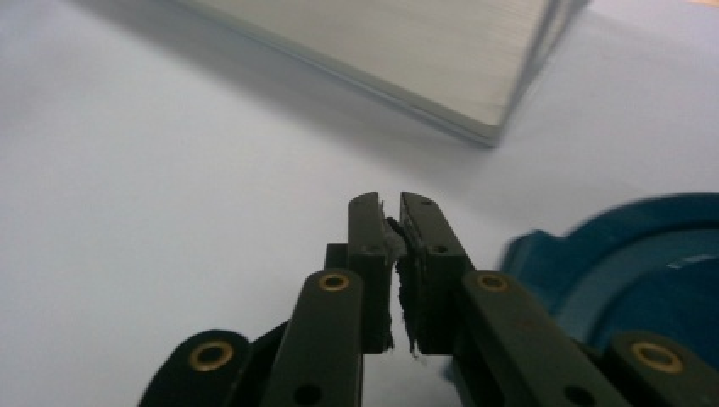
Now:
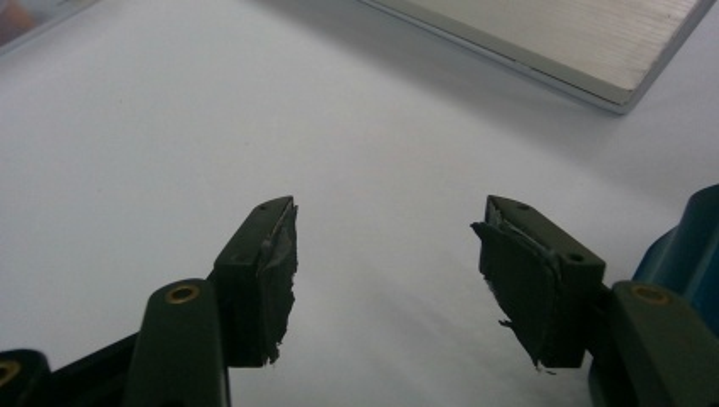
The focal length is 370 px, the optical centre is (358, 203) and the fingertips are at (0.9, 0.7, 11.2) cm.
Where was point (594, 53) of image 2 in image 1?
[463, 90]
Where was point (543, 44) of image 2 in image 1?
[419, 83]
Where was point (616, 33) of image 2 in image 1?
[482, 69]
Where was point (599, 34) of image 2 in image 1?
[468, 71]
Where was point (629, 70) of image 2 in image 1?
[494, 106]
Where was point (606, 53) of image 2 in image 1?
[474, 90]
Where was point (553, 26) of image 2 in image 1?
[429, 64]
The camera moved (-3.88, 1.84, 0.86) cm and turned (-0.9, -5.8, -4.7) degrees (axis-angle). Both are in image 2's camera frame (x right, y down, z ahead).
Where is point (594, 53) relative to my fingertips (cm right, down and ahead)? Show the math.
Match in image 1: (463, 90)
Lens distortion: small
Without the rotation = (463, 90) rotated by (0.9, 5.8, 4.7) degrees = (515, 90)
Parallax in x = 515 - 594 = -79 px
Pixels from centre = 515 - 358 = 157 px
Depth = (focal length * move right - pixels from centre * move ahead) / parallax = (370 * (-3.88) - 157 * 0.86) / (-79) = (-1435.6 - 135.02) / (-79) = -1570.62 / (-79) = 19.9 cm
Right of the camera ~ 12.8 cm
Down from the camera ~ -8.2 cm
Offset = (right, down, depth) - fingertips = (12.8, -8.2, 19.9) - (0.9, 0.7, 11.2) = (11.9, -8.9, 8.7) cm
Between the fingers? no
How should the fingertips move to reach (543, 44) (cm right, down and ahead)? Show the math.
Match in image 1: (419, 83)
Lens distortion: small
Without the rotation = (419, 83) rotated by (0.9, 5.8, 4.7) degrees = (469, 81)
Parallax in x = 469 - 543 = -74 px
Pixels from centre = 469 - 358 = 111 px
Depth = (focal length * move right - pixels from centre * move ahead) / parallax = (370 * (-3.88) - 111 * 0.86) / (-74) = (-1435.6 - 95.46) / (-74) = -1531.06 / (-74) = 20.7 cm
Right of the camera = (x - centre x) * depth / focal length = (543 - 358) * 20.7 / 370 = 10.3 cm
Down from the camera = (y - centre y) * depth / focal length = (44 - 203) * 20.7 / 370 = -8.9 cm
Offset = (right, down, depth) - fingertips = (10.3, -8.9, 20.7) - (0.9, 0.7, 11.2) = (9.4, -9.6, 9.5) cm
Between the fingers? no
